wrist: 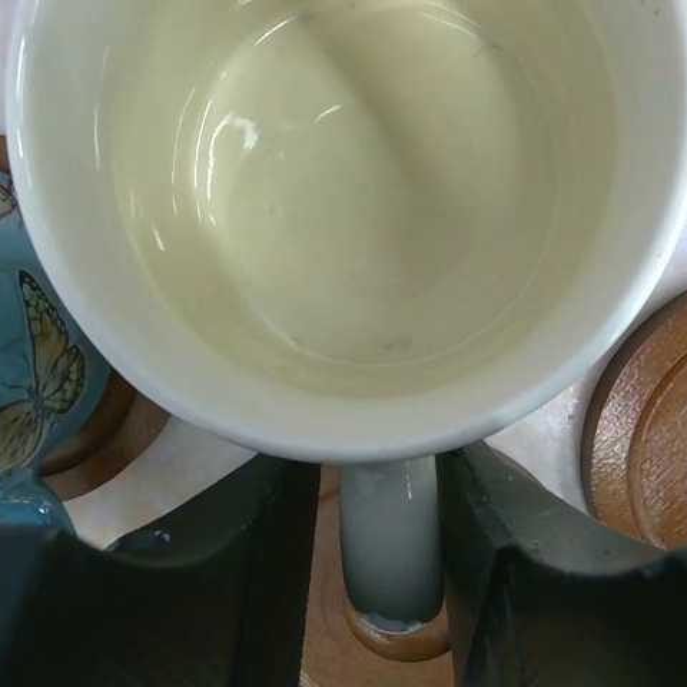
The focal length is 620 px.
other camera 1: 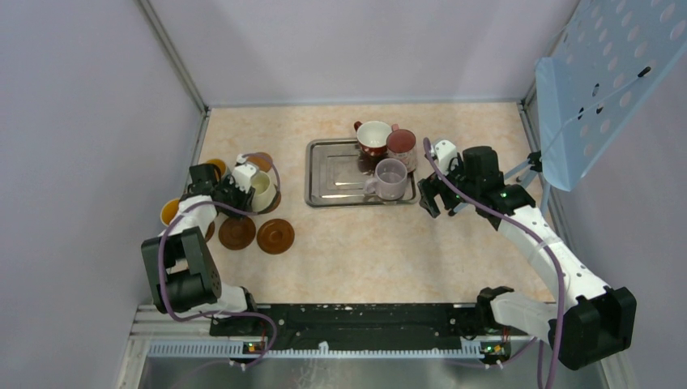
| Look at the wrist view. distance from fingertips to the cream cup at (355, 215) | 6cm |
